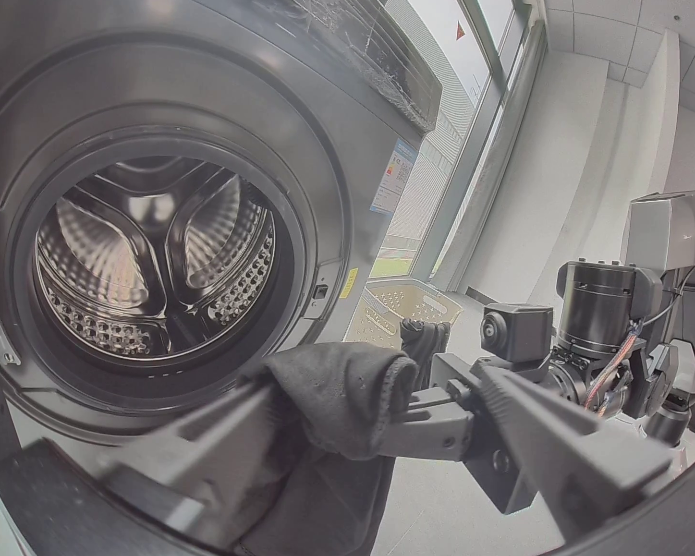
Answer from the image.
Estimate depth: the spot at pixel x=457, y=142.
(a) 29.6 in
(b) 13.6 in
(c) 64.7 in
(c) 64.7 in

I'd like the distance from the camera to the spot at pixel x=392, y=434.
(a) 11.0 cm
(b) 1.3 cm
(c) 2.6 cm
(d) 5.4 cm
(a) 11.0 cm

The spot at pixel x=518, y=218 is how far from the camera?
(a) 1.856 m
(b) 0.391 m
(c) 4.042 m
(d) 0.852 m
(a) 1.856 m

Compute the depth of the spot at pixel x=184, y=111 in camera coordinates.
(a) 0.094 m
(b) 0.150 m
(b) 0.150 m

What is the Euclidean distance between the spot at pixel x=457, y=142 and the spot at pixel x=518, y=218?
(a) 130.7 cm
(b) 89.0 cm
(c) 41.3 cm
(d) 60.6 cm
(b) 89.0 cm

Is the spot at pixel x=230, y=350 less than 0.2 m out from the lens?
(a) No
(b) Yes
(a) No

